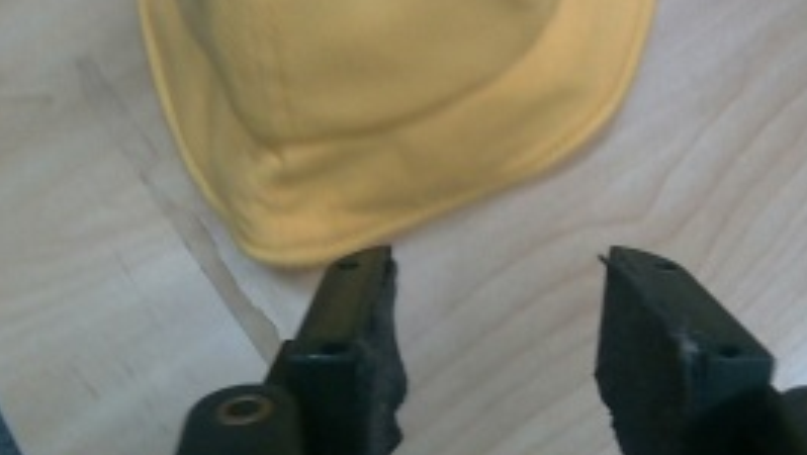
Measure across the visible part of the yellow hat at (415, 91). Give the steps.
True size ≈ 15.9 cm
Endpoints: (159, 91), (626, 91)
Apparent size = 626 − 159 = 467 px
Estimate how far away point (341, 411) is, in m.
0.078
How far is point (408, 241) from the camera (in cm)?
21.5
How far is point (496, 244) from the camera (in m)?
0.212
